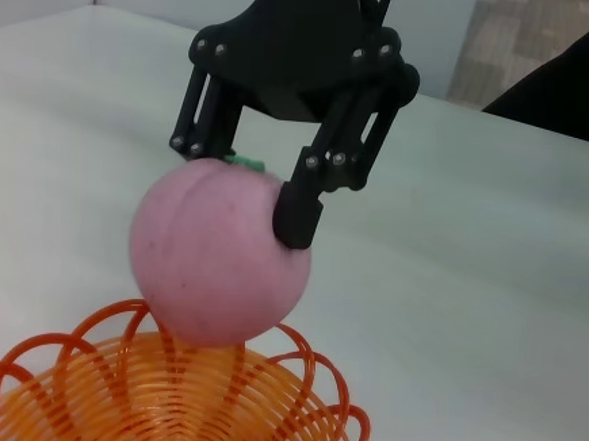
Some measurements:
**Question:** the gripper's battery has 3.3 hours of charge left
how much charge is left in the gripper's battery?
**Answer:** 3.3 hours

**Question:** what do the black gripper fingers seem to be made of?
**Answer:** black plastic

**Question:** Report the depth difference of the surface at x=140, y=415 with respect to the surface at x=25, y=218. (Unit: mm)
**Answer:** Roughly -155 mm

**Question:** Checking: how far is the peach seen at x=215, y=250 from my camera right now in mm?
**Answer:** Roughly 250 mm

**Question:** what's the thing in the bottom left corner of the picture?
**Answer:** an orange woven basket

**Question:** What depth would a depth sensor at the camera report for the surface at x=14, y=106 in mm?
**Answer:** Roughly 602 mm

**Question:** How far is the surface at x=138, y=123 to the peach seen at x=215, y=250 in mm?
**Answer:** Roughly 391 mm

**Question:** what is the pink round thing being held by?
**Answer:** a black robot gripper

